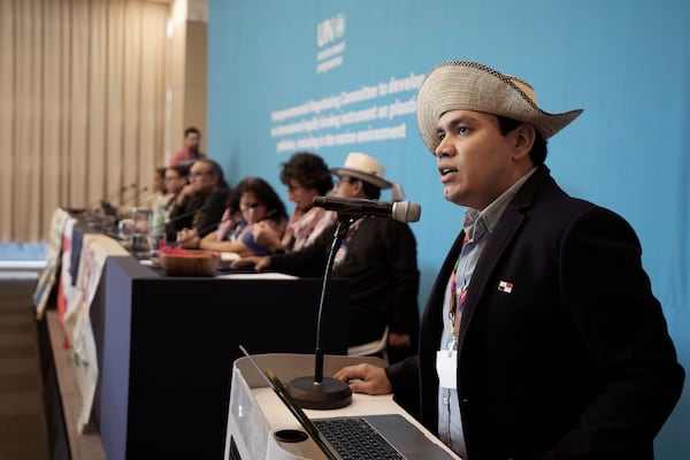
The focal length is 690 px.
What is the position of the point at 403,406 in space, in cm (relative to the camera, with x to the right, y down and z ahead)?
(12, 36, 141)

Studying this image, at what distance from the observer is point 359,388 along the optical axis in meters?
1.35

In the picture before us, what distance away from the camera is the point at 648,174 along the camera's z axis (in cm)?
187

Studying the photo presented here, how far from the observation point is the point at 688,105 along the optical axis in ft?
5.73

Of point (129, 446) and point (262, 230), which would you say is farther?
point (262, 230)

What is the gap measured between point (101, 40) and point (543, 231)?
27.0 feet

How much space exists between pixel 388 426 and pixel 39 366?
3.34m

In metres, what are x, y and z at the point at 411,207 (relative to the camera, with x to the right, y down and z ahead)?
(0.12, -0.04, 1.20)

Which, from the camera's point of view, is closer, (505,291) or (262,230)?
(505,291)

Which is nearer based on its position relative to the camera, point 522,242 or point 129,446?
point 522,242

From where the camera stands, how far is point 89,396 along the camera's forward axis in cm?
275

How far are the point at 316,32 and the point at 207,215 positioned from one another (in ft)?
4.81

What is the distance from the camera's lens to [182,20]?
7672 mm

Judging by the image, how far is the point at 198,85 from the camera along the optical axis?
7.61 meters

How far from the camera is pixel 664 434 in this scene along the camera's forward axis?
1.79m

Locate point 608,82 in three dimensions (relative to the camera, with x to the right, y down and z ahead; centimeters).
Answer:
(77, -43, 203)

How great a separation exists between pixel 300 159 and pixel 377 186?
55cm

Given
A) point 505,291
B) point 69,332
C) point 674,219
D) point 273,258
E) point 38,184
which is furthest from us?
point 38,184

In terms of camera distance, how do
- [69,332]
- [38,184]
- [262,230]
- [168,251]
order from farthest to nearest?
[38,184] > [69,332] > [262,230] > [168,251]

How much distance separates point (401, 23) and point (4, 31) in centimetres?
625

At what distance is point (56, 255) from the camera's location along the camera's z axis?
512cm

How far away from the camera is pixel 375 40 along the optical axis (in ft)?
11.6

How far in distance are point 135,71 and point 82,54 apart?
626mm
